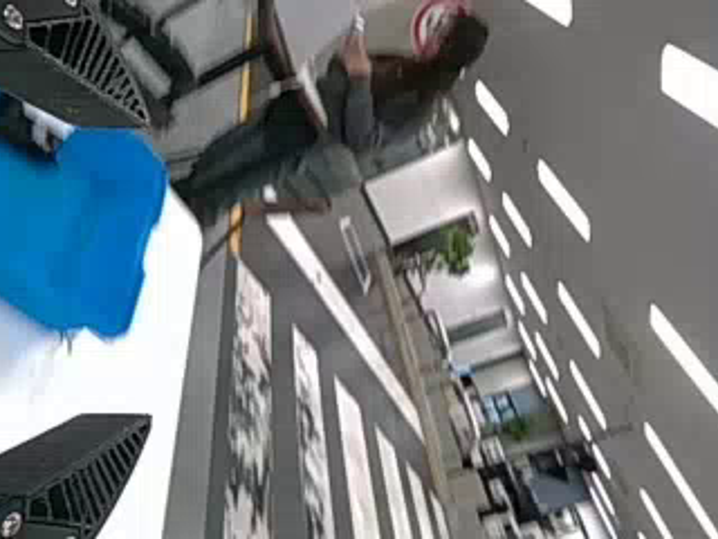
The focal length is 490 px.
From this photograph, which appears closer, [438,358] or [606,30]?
[606,30]

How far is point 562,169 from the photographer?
4.97m

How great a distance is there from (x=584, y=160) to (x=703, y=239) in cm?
145.2

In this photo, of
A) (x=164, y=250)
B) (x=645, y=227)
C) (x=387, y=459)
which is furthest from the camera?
(x=387, y=459)

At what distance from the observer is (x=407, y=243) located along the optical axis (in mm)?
8870

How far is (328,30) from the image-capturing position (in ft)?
4.54

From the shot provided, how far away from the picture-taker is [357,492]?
3.46 m

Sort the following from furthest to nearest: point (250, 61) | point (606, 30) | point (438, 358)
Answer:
point (438, 358), point (606, 30), point (250, 61)

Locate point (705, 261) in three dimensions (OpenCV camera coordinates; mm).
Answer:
(2262, -52, 3304)

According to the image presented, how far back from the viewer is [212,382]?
7.152 feet

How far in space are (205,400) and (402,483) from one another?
321.0 cm

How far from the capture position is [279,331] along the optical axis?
3.21 meters

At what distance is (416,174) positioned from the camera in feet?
28.69

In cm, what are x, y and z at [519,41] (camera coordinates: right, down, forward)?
(155.6, -222.4, 481.5)

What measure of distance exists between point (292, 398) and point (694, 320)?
297.0cm

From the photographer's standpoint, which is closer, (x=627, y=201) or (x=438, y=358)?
(x=627, y=201)

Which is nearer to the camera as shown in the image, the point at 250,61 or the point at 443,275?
the point at 250,61

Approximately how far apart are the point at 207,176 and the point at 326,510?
6.913 ft

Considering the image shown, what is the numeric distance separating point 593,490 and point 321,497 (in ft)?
18.25

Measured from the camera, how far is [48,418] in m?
0.44

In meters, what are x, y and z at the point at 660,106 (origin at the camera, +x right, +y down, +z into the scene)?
(1.880, -1.018, 3.134)

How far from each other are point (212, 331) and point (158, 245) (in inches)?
66.89

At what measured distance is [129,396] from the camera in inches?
22.09
